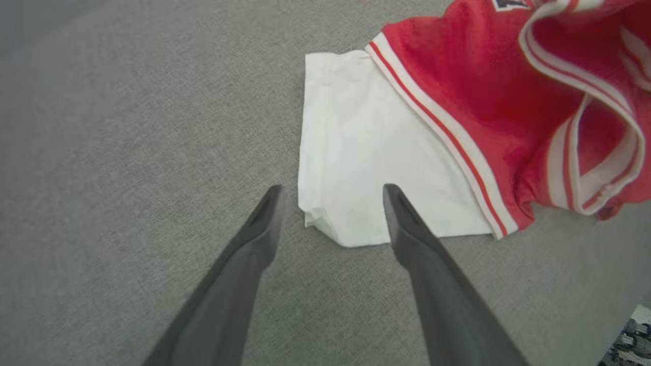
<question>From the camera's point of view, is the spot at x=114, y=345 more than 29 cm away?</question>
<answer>Nope</answer>
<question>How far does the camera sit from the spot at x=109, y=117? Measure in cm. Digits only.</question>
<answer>16.5</answer>
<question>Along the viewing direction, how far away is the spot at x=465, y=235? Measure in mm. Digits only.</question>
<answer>159</answer>
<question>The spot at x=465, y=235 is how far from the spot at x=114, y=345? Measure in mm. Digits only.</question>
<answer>213</answer>
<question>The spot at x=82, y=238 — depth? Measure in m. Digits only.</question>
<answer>0.140</answer>
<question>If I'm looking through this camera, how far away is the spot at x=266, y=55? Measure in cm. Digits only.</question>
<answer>18.6</answer>
